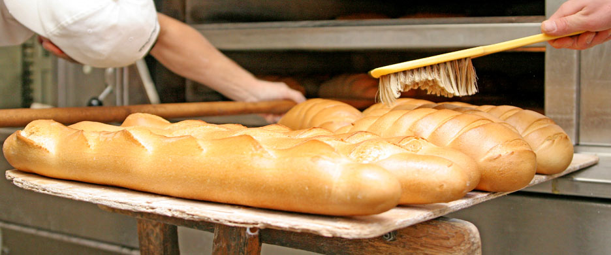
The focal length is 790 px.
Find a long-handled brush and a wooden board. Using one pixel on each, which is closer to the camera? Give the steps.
Long-handled brush: pixel (444, 70), depth ≈ 117.4 cm
Wooden board: pixel (257, 213), depth ≈ 93.0 cm
Depths: 93.0 < 117.4
Answer: wooden board
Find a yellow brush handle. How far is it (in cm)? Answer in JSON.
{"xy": [465, 54], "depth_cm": 114.5}
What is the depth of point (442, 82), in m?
1.17
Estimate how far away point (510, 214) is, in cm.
151.8
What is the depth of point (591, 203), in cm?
144.4
